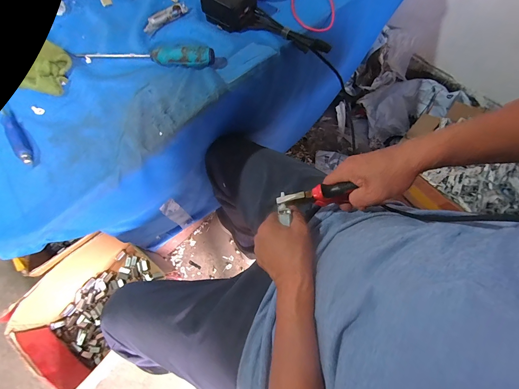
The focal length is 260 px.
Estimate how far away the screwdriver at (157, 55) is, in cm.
44.8
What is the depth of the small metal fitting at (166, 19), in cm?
48.9
